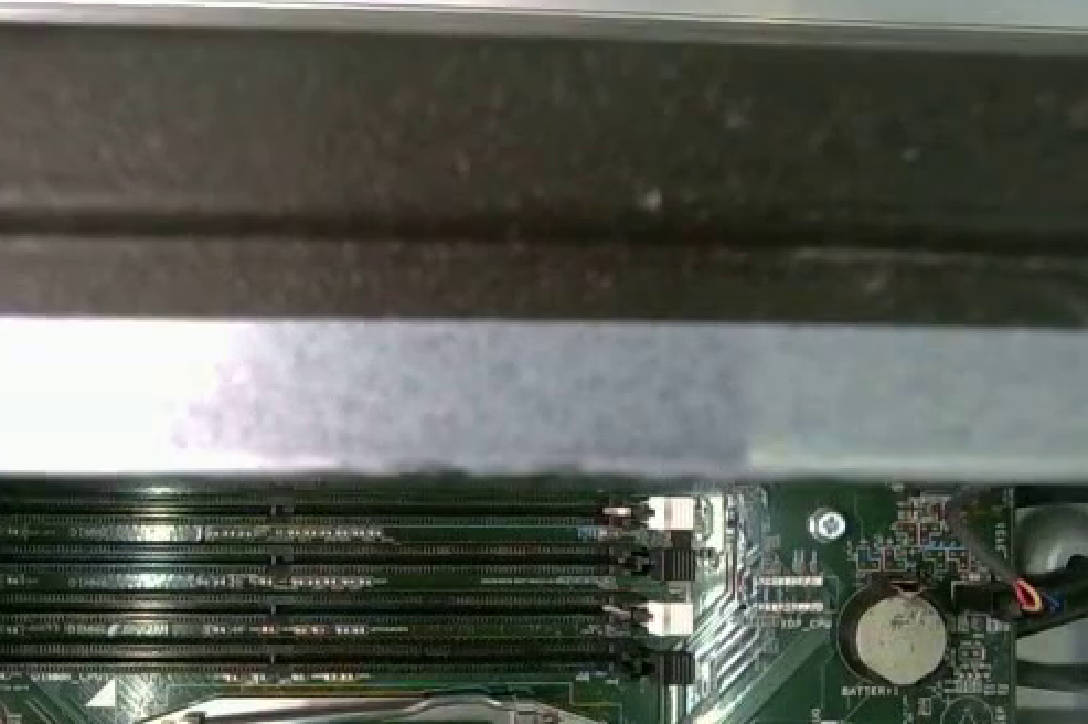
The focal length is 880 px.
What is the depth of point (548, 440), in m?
0.038
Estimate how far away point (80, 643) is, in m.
0.181
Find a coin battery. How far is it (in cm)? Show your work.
Location: (894, 641)
Endpoints: (838, 618), (948, 645)
Size in pixels = √((948 − 838)² + (645 − 618)²) = 113 px
Actual size ≈ 2.3 cm
Distance = focal length × actual size ÷ size in pixels = 880 × 2.3 ÷ 113 = 17.9 cm
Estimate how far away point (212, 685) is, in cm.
18.3
